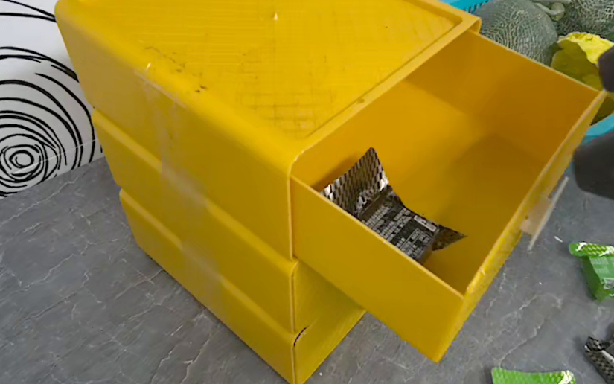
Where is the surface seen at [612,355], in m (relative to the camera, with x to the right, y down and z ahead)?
(0.254, 0.127, 0.386)

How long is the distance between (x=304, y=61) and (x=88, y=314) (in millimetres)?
289

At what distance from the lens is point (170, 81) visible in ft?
0.90

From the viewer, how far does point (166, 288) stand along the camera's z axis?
0.46 metres

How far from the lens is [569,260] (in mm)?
473

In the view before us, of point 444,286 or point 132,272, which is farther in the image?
point 132,272

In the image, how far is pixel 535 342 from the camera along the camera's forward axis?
0.41 metres

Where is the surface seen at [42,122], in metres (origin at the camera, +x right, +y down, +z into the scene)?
(-0.272, -0.067, 0.549)

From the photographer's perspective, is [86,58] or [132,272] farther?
[132,272]

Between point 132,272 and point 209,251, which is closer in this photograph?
point 209,251

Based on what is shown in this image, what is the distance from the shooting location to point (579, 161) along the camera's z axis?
17.0 centimetres

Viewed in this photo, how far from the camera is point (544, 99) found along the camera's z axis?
1.053 ft

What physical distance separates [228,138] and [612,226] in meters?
0.45

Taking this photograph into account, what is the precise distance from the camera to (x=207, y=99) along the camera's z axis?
0.860ft

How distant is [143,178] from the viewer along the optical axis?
356 mm

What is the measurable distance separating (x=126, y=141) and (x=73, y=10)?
0.08 metres

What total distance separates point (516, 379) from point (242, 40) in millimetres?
318

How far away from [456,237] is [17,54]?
44.9cm

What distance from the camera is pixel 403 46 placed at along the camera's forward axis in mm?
306

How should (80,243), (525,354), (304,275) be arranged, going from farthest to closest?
(80,243)
(525,354)
(304,275)

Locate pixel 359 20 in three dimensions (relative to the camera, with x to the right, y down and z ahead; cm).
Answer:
(3.6, -10.4, 32.7)

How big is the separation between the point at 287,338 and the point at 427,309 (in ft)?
0.47

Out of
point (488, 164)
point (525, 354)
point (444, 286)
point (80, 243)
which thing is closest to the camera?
point (444, 286)
